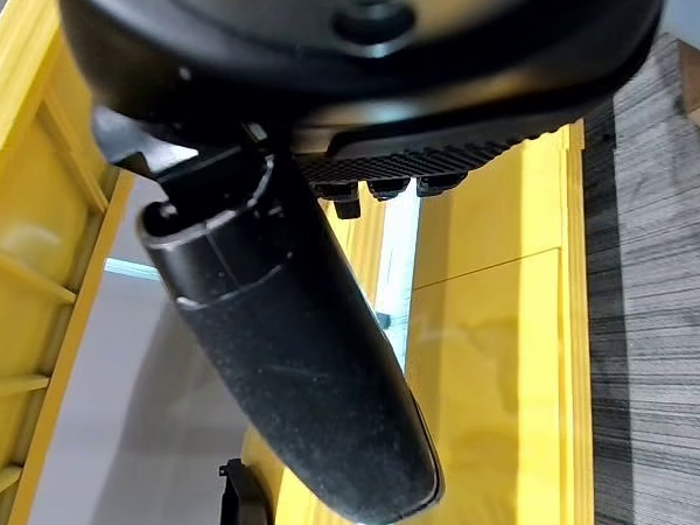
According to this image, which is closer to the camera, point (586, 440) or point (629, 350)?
point (586, 440)

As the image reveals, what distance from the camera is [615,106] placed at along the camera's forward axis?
76.0 centimetres

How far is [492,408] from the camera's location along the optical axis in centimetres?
63.0

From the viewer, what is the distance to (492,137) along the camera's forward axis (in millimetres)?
66

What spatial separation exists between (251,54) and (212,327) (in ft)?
0.150

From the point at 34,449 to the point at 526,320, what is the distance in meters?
0.826

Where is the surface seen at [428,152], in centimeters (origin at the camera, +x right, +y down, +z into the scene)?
(1.6, -2.2, 7.2)

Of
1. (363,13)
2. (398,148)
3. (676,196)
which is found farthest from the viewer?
(676,196)

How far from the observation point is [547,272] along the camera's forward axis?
23.89 inches

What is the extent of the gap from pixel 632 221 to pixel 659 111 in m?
0.212

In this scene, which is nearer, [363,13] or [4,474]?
[363,13]

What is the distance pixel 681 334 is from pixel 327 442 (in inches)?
28.85

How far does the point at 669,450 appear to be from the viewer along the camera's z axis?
0.542 m

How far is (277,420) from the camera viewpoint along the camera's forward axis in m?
0.074

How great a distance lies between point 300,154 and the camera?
0.219ft

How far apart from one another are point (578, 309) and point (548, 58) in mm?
618

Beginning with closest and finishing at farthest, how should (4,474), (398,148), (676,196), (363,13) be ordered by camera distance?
1. (363,13)
2. (398,148)
3. (4,474)
4. (676,196)

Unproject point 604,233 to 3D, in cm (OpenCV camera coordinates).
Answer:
(51.2, -5.7, 71.8)

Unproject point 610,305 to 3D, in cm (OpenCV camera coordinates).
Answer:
(49.7, 8.1, 67.6)

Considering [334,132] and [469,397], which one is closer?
[334,132]

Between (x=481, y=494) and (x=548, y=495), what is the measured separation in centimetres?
13.6

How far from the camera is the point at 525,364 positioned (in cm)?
59.6

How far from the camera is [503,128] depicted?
6.3cm
